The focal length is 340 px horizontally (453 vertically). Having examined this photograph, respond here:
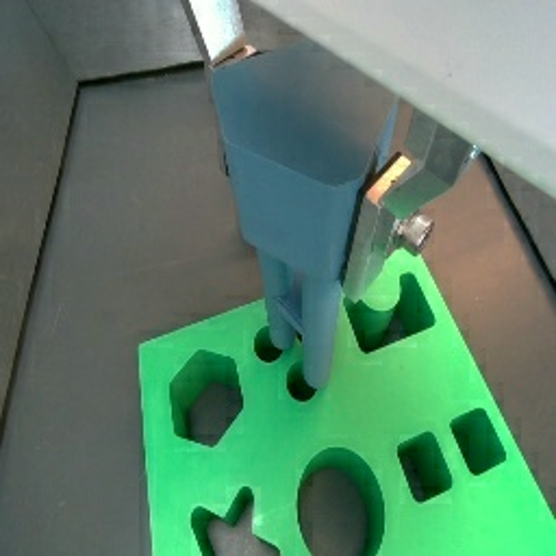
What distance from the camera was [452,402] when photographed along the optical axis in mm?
227

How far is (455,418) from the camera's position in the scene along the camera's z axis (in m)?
0.223

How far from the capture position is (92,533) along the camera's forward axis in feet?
0.805

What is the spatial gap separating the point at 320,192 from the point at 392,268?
0.587 ft

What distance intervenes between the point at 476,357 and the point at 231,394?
212mm

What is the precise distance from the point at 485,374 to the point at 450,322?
0.069 metres

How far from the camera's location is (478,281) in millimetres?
322

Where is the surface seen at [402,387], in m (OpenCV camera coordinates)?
(0.090, 0.055, 0.232)

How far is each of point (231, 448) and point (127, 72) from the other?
0.426 metres

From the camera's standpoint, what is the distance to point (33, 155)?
0.375 m

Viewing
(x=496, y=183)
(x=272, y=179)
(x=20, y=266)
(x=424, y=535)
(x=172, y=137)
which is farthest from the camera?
(x=172, y=137)

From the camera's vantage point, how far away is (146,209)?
1.227 feet

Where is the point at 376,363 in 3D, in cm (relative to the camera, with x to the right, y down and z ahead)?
(7.4, 4.4, 24.0)

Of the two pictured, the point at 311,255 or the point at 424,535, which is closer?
the point at 311,255

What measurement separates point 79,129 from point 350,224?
43.5 centimetres

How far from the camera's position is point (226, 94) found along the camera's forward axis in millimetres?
130

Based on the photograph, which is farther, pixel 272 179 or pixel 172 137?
pixel 172 137

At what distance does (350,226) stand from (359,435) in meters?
0.133

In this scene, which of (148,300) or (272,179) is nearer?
(272,179)

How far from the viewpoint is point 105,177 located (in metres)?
0.397

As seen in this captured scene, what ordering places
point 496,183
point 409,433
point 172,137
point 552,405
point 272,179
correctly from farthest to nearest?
1. point 172,137
2. point 496,183
3. point 552,405
4. point 409,433
5. point 272,179

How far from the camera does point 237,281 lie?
1.087 feet

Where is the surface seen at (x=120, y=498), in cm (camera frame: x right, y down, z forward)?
(-11.4, 12.4, 25.4)
